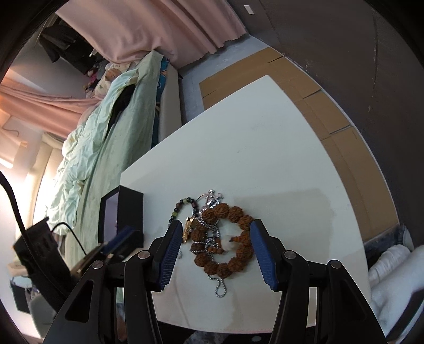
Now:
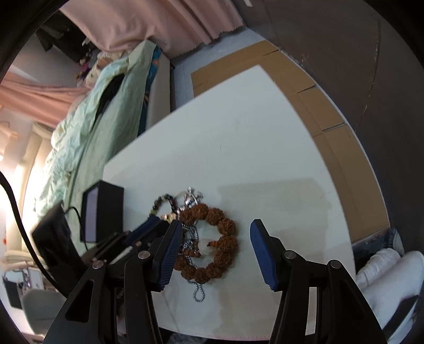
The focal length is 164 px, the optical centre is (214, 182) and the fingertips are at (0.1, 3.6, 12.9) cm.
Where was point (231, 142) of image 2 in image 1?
[247, 147]
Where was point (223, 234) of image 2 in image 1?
[244, 229]
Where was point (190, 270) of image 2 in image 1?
[213, 266]
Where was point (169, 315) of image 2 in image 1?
[182, 313]
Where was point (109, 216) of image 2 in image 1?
[130, 220]
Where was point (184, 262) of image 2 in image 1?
[206, 259]
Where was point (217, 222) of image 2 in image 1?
[238, 219]
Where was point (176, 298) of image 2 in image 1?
[195, 295]
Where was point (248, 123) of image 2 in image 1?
[262, 129]
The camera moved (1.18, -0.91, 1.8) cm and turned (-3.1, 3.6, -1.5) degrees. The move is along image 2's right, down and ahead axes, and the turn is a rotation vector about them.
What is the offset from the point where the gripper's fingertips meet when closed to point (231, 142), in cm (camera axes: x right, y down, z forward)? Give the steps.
Match in image 1: (247, 147)
Lens distortion: small
Without the rotation = (247, 147) rotated by (3.1, -3.6, 1.5) degrees = (238, 139)
Disparity in x = 238 - 231 = 7 px, too small to triangulate
Depth ≈ 19.7 cm
Right of the camera = (x - centre x) * depth / focal length = (231 - 214) * 19.7 / 164 = 2.0 cm
Down from the camera = (y - centre y) * depth / focal length = (142 - 182) * 19.7 / 164 = -4.8 cm
From the fingertips = (right, down, depth) - fingertips = (2.0, -4.8, 19.7) - (0.1, 3.6, 12.9) = (1.9, -8.4, 6.8) cm
Would closing now pinch that exact spot? no
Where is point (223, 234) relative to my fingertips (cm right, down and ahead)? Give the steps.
Match in image 1: (244, 229)
Lens distortion: small
Without the rotation = (244, 229) rotated by (3.1, -3.6, 1.5) degrees = (232, 220)
Disparity in y = 220 - 234 = -14 px
Pixels from centre = 220 - 182 = 38 px
Depth = (focal length * move down - pixels from centre * move ahead) / disparity = (164 * (-0.91) - 38 * 1.8) / (-14) = (-149.24 - 68.4) / (-14) = -217.64 / (-14) = 15.5 cm
Right of the camera ≈ 0.9 cm
Down from the camera ≈ 5.1 cm
From the fingertips = (right, down, depth) - fingertips = (0.9, 5.1, 15.5) - (0.1, 3.6, 12.9) = (0.8, 1.5, 2.6) cm
Would closing now pinch that exact spot? no
